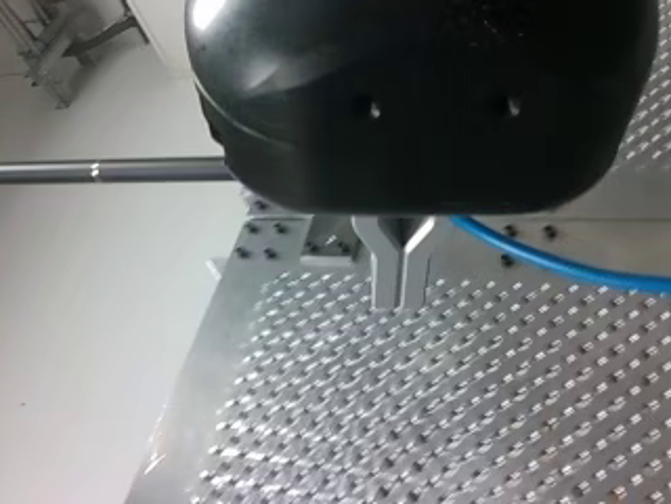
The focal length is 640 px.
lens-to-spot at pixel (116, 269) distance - 1.69 m
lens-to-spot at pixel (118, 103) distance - 2.19 m
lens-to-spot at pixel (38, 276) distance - 1.76 m
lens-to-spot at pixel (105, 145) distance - 2.06 m
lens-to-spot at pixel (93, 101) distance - 2.25 m
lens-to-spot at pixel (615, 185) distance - 0.52 m
